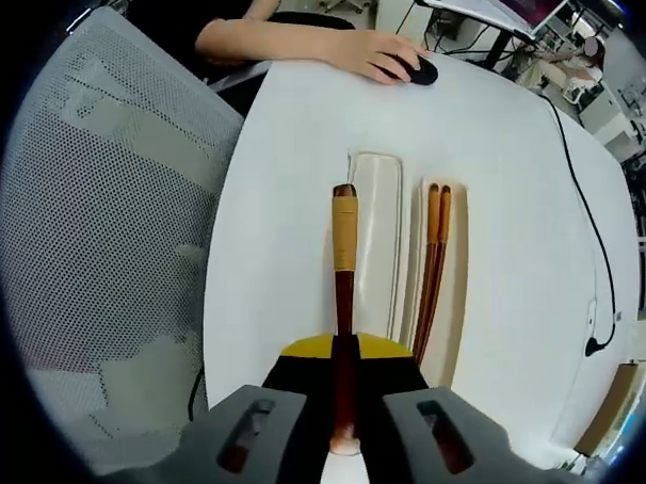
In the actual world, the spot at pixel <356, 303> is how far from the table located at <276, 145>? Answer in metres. About 0.188 metres.
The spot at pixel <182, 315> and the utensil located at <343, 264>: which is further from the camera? The spot at pixel <182, 315>.
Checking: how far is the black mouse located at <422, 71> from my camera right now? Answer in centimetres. About 22.6 centimetres.
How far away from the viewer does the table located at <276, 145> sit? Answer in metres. About 0.235 metres.
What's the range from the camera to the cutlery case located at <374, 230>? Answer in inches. About 8.2 inches.
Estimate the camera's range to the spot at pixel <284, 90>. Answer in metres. About 0.254 metres.
